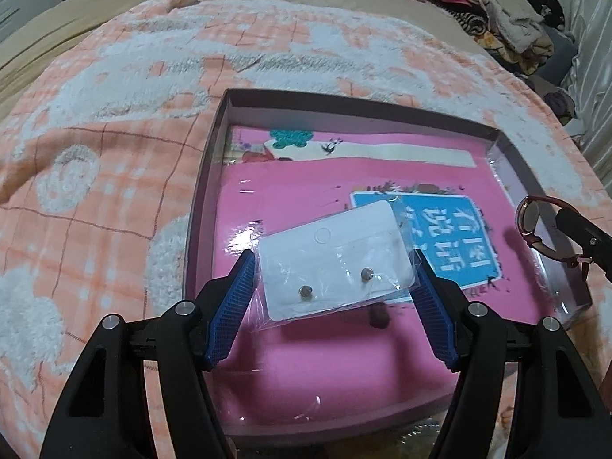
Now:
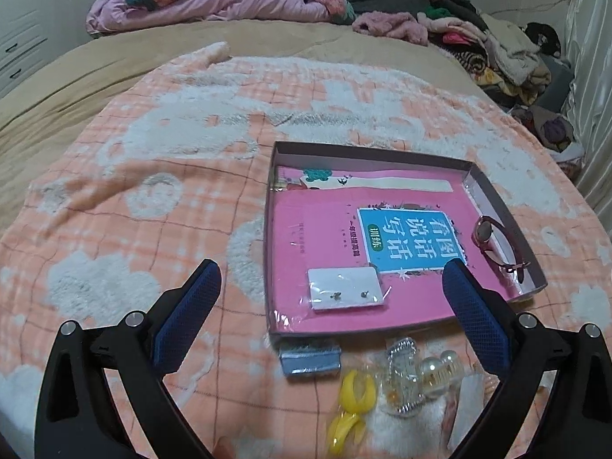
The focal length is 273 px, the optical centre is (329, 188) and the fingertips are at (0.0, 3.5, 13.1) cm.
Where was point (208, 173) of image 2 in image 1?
[132, 141]
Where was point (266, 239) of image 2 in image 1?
[196, 245]
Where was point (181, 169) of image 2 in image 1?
[98, 137]
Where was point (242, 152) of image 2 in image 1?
[186, 107]
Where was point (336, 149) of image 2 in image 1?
[320, 100]
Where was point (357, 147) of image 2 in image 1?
[349, 98]
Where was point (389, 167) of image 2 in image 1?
[394, 130]
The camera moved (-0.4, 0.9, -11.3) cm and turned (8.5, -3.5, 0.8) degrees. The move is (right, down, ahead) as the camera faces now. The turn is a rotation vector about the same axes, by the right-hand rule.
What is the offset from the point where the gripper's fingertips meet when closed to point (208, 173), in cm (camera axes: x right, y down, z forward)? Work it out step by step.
In image 1: (132, 141)
Lens distortion: too large to triangulate
Depth: about 29.9 cm
Right of the camera: about -14.3 cm
Down from the camera: about -1.8 cm
From the fingertips = (right, down, depth) - fingertips = (-14.3, -1.8, 29.9) - (0.0, 3.5, 13.1) = (-14.3, -5.3, 16.8) cm
Would closing now pinch that exact spot? no
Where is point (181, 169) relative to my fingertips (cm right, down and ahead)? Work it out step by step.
In image 1: (98, 137)
Lens distortion: too large to triangulate
Depth: about 29.1 cm
Right of the camera: about -17.6 cm
Down from the camera: about -2.3 cm
From the fingertips = (right, down, depth) - fingertips = (-17.6, -2.3, 29.1) - (0.0, 3.5, 13.1) = (-17.6, -5.8, 16.0) cm
Would closing now pinch that exact spot? no
